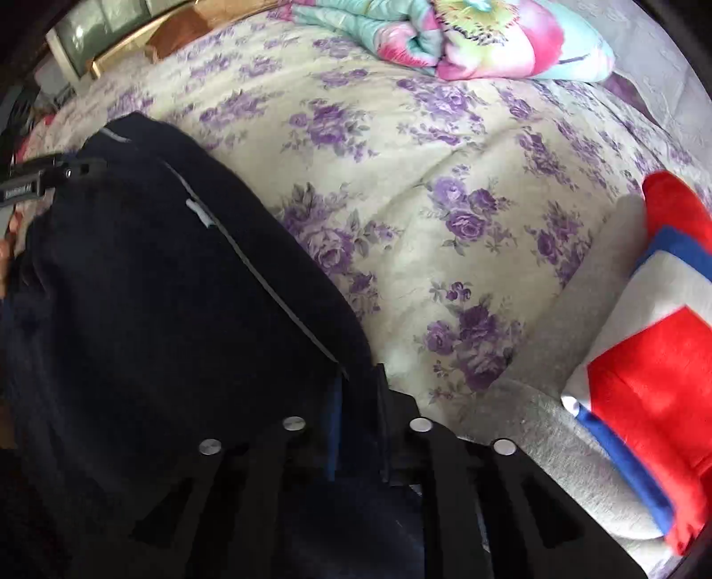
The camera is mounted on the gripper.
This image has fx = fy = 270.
For point <277, 367> versus point <305, 443>, the deeper object is point <277, 367>.
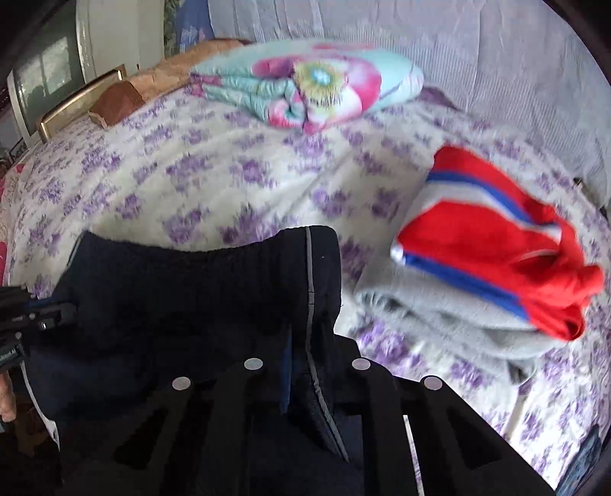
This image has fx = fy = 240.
For point <328, 316> versus point <120, 226>, the deeper object is point <120, 226>.
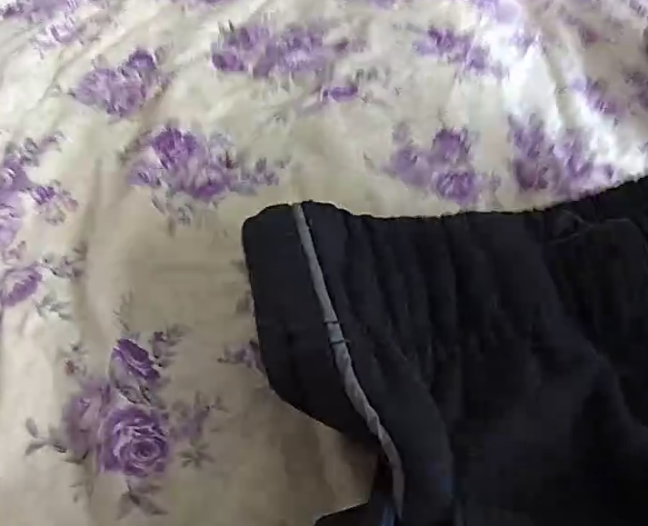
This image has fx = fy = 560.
For point <136, 407> versus point <264, 4>, the deeper object is point <264, 4>.
